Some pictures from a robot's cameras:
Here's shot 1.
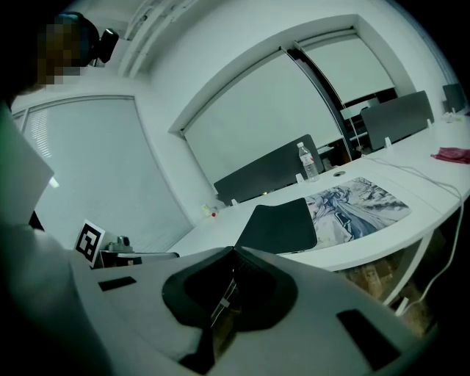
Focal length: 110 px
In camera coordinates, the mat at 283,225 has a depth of thirty-six centimetres.
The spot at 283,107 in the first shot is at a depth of sixty-seven centimetres.
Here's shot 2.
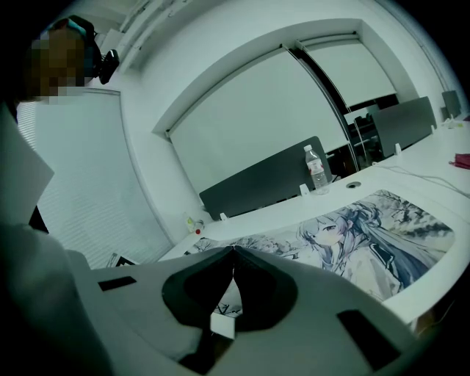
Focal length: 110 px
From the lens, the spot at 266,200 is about sixty-one centimetres away.
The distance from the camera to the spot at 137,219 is fifty-nine centimetres.
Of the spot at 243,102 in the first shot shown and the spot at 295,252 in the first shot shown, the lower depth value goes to the spot at 295,252 in the first shot shown.
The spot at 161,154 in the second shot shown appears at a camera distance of eighty-seven centimetres.
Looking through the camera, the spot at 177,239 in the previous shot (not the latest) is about eighty centimetres away.
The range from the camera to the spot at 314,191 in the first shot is forty-five centimetres.
